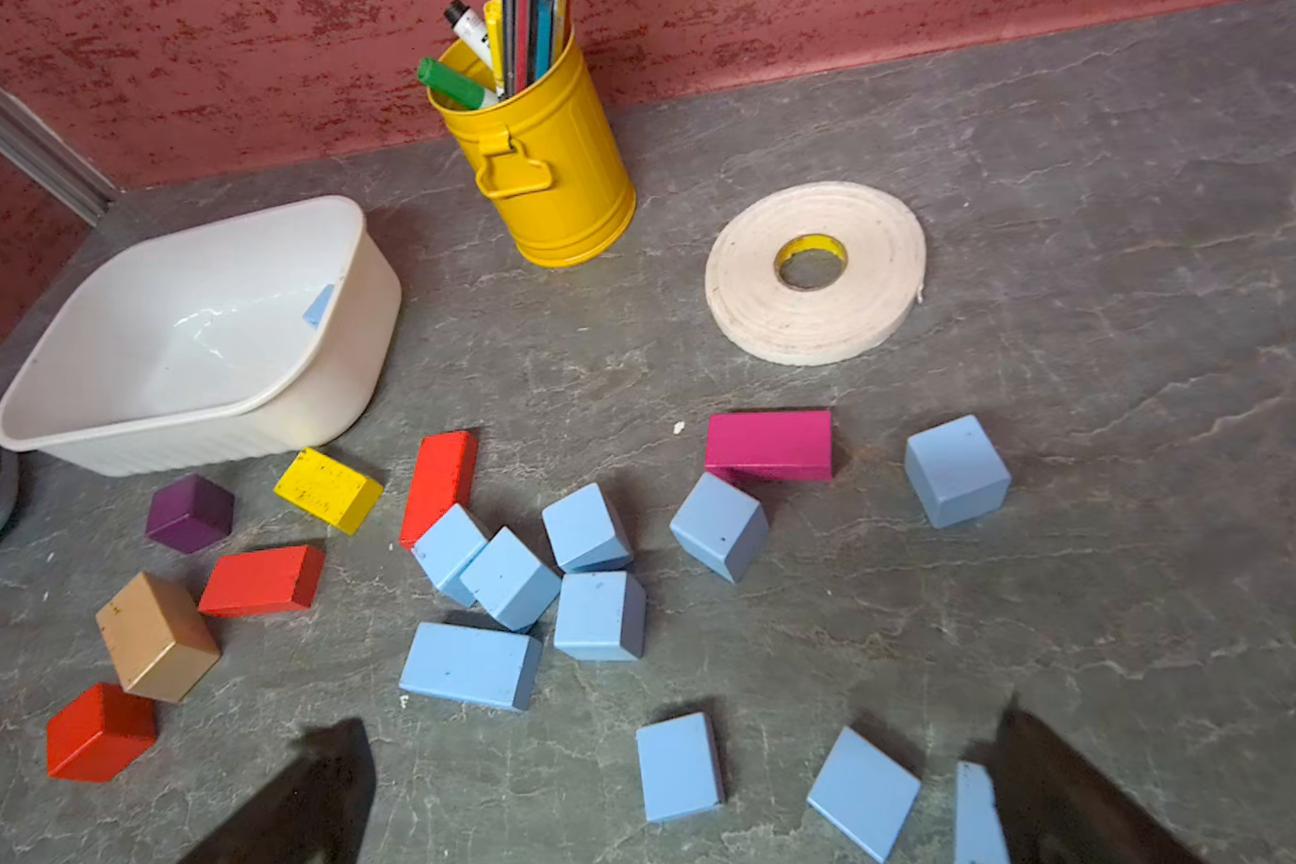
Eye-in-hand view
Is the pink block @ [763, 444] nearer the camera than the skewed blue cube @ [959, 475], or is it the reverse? Going with the skewed blue cube.
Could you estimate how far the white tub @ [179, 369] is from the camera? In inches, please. Around 19.1 in.
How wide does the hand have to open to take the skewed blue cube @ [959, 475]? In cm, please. Probably around 3.5 cm.
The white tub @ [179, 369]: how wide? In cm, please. Looks like 25.8 cm.
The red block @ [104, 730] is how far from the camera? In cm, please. It's 30.3 cm away.
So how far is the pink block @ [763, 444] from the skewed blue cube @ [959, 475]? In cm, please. That's roughly 8.7 cm.
